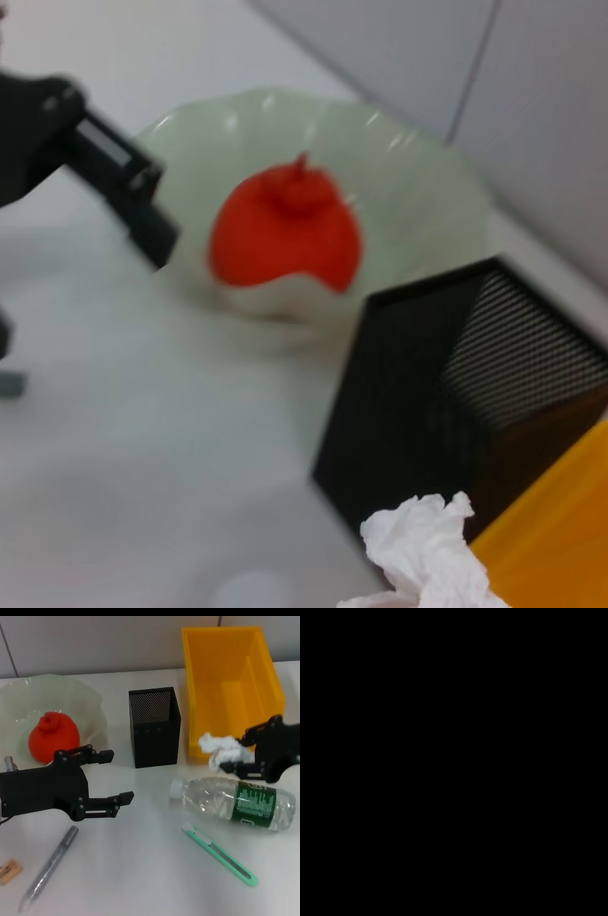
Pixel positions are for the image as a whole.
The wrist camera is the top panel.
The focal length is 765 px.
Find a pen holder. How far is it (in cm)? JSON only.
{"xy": [457, 393], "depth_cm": 26.0}
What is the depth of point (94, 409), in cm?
37.6
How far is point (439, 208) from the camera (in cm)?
49.1
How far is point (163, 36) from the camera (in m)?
0.72
